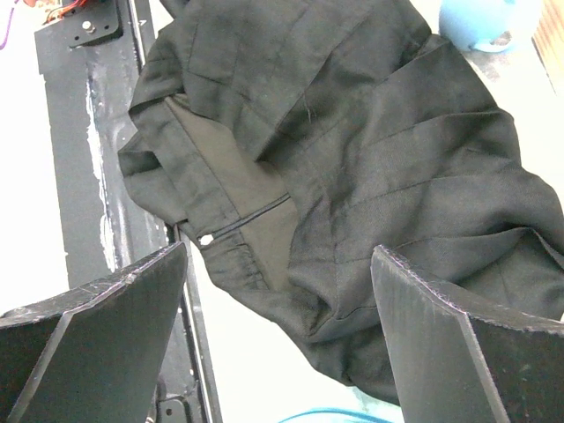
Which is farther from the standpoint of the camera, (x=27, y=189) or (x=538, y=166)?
(x=27, y=189)

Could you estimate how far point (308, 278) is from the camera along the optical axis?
0.747 ft

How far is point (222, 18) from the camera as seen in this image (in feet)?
0.969

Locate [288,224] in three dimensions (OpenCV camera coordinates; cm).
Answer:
(0.0, 1.3, 30.6)

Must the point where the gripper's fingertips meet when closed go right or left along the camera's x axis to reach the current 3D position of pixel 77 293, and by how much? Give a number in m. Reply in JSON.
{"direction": "left", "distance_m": 0.051}

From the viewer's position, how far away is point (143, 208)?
0.360 meters

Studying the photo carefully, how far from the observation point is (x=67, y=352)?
7.1 cm

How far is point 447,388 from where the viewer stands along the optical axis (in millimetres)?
77

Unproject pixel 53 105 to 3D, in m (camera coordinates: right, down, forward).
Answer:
(-0.281, -0.125, 0.409)

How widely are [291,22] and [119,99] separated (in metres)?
0.233

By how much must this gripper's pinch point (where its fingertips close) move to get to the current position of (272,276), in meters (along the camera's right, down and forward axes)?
(-0.009, 0.039, 0.149)

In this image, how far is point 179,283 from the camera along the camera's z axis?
0.462 feet

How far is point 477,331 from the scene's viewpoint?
0.065 metres

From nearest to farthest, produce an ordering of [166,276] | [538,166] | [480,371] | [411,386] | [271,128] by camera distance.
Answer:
[480,371] → [411,386] → [166,276] → [271,128] → [538,166]

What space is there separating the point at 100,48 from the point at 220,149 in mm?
230

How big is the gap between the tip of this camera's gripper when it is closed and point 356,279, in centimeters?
9.6

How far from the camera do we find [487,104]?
0.309 m

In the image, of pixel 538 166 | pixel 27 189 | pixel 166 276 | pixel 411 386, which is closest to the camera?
pixel 411 386

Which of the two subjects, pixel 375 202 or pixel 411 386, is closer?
pixel 411 386

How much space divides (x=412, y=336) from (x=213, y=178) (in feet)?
0.866

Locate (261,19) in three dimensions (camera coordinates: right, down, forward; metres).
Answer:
(-0.023, -0.157, 0.285)

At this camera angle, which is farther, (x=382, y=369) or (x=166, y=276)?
(x=382, y=369)

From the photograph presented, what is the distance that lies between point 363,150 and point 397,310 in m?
0.174

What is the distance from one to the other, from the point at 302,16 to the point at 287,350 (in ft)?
0.942

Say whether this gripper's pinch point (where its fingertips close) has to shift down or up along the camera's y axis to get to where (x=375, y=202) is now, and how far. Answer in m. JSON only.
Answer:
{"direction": "up", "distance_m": 0.024}

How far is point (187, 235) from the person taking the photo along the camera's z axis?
33.9 centimetres

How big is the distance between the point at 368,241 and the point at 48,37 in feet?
1.544
